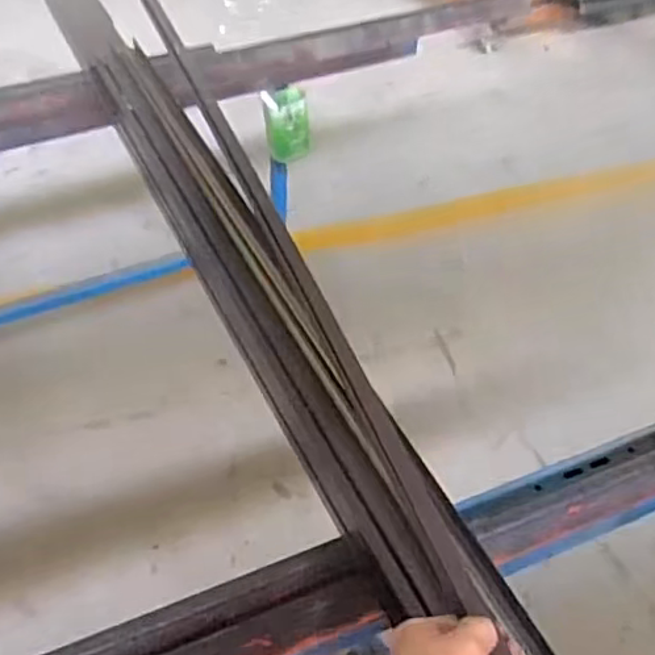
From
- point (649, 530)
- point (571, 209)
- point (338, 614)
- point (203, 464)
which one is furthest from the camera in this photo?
point (571, 209)

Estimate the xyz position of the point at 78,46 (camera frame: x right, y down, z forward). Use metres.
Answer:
(-0.527, -0.592, 1.597)

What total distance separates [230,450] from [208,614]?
1245 millimetres

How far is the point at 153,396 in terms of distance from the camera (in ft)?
6.915

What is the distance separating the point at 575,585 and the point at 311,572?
110.3cm

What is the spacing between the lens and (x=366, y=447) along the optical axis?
81.5 cm

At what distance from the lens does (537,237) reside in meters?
2.668

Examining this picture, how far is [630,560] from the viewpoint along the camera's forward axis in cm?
167.7

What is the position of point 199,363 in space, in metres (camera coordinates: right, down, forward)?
(-0.361, 0.100, 2.134)

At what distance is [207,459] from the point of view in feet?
6.500

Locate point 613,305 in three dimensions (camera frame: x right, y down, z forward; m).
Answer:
(0.925, -0.071, 2.574)

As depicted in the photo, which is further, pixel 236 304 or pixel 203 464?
pixel 203 464

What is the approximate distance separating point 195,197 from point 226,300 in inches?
8.23

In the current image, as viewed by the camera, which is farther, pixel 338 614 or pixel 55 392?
pixel 55 392

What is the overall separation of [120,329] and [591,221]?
155.4cm

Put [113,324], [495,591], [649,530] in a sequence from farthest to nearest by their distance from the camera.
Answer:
[113,324] > [649,530] > [495,591]

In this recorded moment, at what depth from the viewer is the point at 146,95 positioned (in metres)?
1.335

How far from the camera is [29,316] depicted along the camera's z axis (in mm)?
2233

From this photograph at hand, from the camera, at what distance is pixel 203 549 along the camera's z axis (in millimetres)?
1837

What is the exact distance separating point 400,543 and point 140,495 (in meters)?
1.355

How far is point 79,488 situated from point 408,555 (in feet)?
4.744

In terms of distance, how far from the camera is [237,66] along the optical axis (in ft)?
5.450

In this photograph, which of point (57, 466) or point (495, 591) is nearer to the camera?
point (495, 591)
